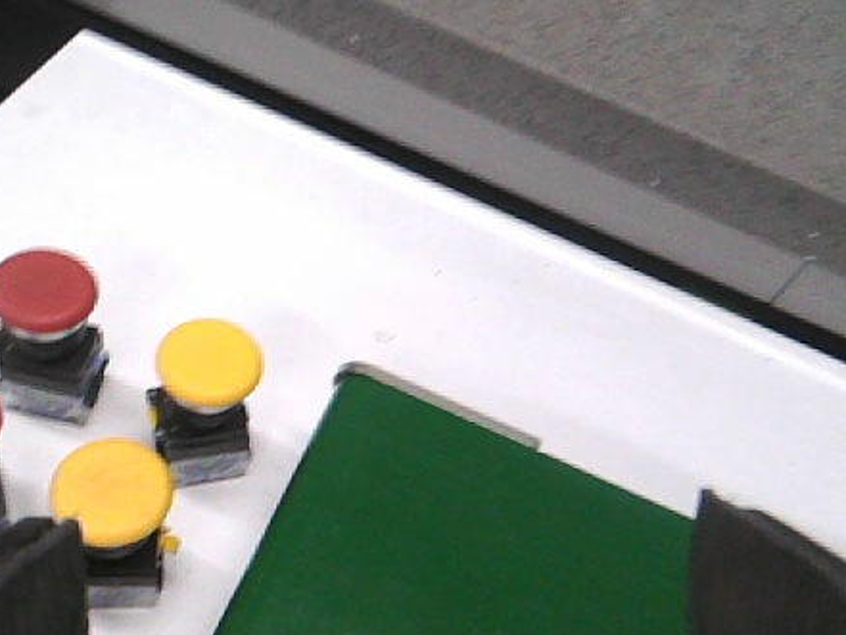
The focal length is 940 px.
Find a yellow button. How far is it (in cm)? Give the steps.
Pixel: (114, 484)
Edge pixels: (70, 454), (155, 529)
Apparent size = √((155 − 70)² + (529 − 454)²) = 113 px
Physical size ≈ 3.7 cm
Depth = focal length × physical size / apparent size = 940 × 3.7 / 113 = 30.8 cm
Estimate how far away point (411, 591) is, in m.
0.313
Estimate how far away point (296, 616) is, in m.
0.299
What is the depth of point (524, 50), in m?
0.456
